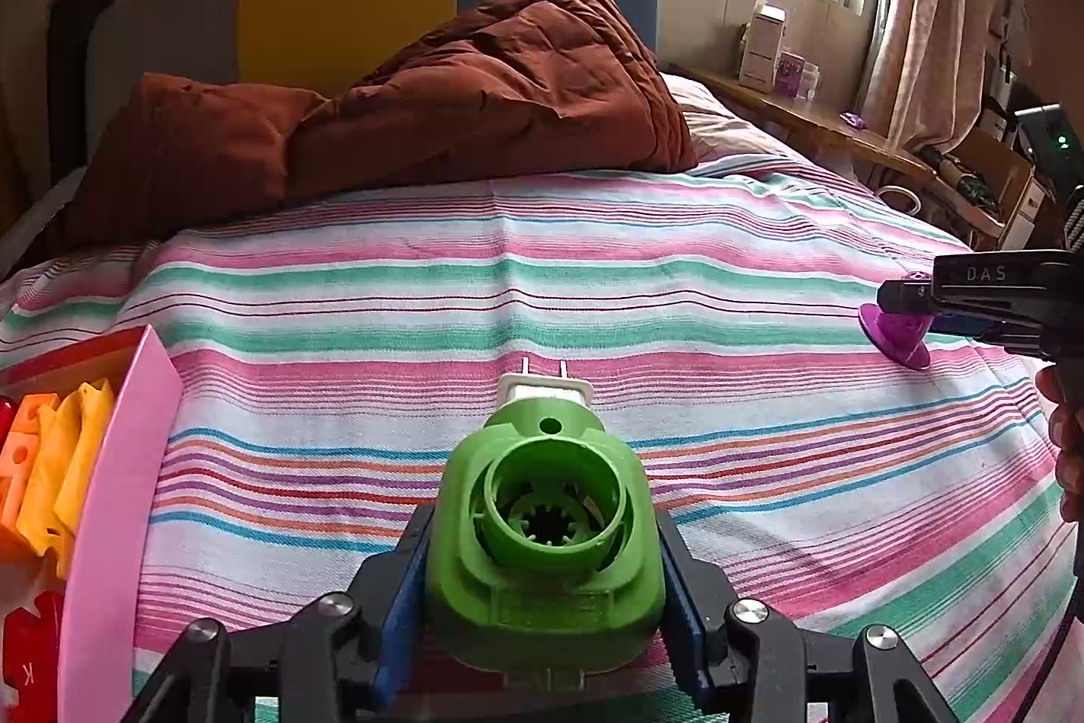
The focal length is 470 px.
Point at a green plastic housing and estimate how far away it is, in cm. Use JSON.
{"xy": [543, 555], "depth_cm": 7.8}
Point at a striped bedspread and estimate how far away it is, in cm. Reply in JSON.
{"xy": [340, 341], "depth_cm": 16.7}
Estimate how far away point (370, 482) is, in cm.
12.8
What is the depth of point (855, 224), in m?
0.330
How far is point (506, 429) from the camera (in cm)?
10.8
